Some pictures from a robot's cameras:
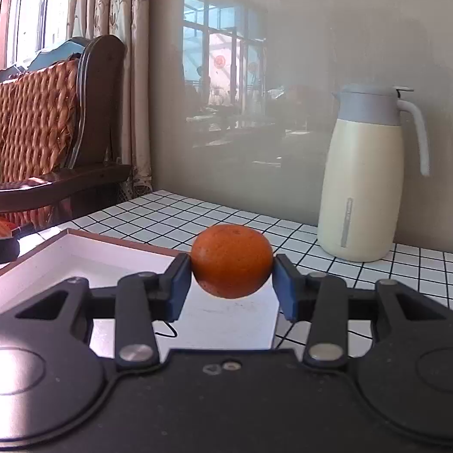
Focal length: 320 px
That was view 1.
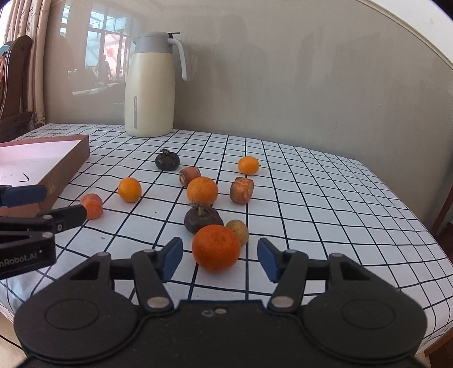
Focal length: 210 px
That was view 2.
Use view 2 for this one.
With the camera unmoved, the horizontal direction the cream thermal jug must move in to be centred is right.
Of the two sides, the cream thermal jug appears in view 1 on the right.
